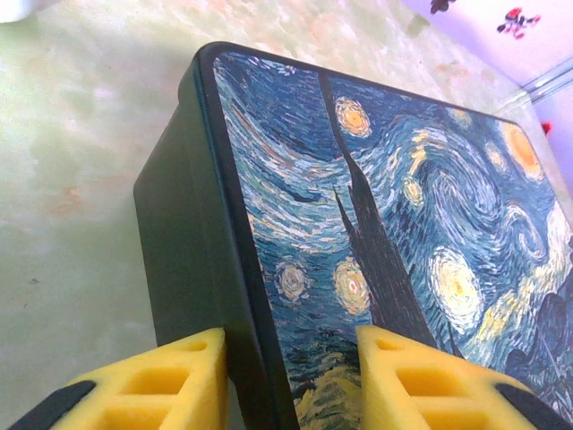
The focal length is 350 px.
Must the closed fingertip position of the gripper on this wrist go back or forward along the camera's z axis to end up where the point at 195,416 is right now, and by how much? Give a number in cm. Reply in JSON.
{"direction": "back", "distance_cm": 3.4}

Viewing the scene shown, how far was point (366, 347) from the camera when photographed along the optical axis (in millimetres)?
79

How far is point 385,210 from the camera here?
12.0 cm

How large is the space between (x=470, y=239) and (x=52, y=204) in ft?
0.558

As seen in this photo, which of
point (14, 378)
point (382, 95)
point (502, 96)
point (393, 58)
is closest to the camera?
point (14, 378)

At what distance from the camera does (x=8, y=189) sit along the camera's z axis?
13.2 centimetres

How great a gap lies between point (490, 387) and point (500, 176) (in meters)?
0.150

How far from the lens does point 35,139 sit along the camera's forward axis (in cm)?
14.4

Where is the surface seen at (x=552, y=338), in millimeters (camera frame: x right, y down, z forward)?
(118, 55, 154)

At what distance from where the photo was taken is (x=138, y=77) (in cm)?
18.2

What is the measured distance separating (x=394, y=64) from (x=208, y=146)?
0.327m

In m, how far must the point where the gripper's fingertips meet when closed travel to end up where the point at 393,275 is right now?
0.038

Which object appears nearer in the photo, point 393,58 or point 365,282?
point 365,282

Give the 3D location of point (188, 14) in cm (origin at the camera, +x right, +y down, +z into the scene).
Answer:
(-6.2, -12.5, 21.9)

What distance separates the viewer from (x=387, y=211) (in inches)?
4.75

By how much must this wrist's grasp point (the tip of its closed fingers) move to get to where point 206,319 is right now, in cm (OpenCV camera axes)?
(-2.4, 0.1, 0.7)

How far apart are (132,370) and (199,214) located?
0.149 feet

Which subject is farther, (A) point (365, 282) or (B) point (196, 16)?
(B) point (196, 16)

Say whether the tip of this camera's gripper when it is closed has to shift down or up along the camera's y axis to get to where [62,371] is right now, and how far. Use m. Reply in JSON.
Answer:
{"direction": "down", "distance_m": 0.025}

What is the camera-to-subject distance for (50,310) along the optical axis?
4.99 inches

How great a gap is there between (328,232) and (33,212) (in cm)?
11.5

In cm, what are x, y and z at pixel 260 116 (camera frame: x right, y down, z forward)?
(-0.8, -2.9, 10.4)

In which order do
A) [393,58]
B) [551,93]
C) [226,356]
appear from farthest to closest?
[551,93], [393,58], [226,356]

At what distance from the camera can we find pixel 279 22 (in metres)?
0.271

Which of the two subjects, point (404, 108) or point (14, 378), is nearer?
point (14, 378)

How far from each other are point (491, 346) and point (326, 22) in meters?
0.288

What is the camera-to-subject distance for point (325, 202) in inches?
4.16
